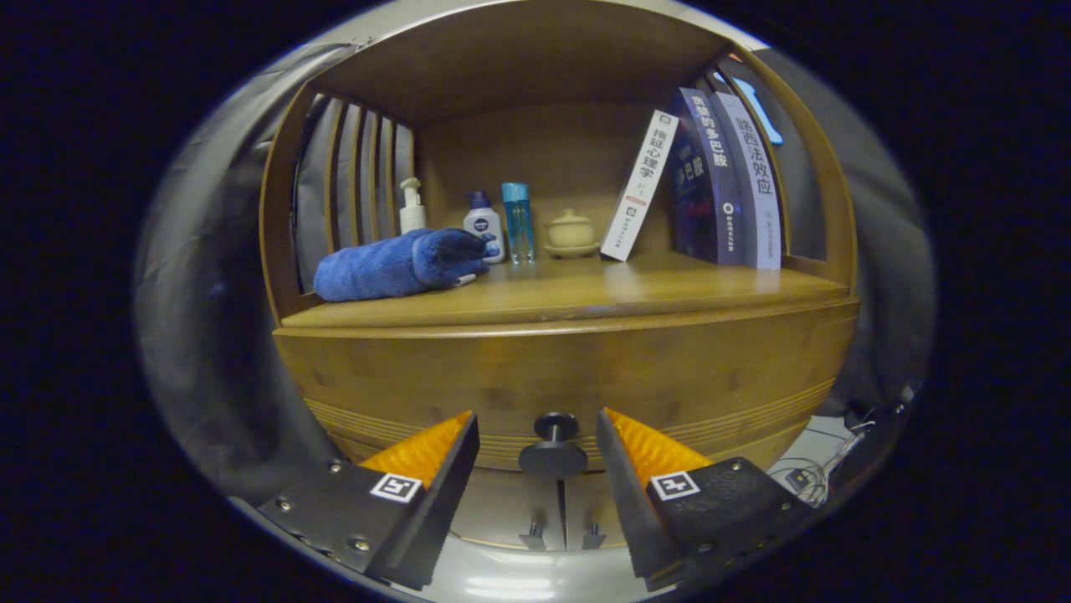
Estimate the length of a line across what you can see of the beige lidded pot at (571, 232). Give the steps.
Physical size ≈ 6.9 cm
Opposite edges: (546, 233), (594, 233)
Apparent size = 594 − 546 = 48 px
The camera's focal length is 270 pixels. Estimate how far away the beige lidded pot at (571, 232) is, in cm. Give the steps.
Depth = focal length × physical size ÷ apparent size = 270 × 6.9 ÷ 48 = 38.8 cm
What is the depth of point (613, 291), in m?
0.17
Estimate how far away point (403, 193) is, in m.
0.39
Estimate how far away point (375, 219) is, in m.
0.34
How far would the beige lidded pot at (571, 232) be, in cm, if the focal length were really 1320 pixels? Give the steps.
Depth = focal length × physical size ÷ apparent size = 1320 × 6.9 ÷ 48 = 189.8 cm
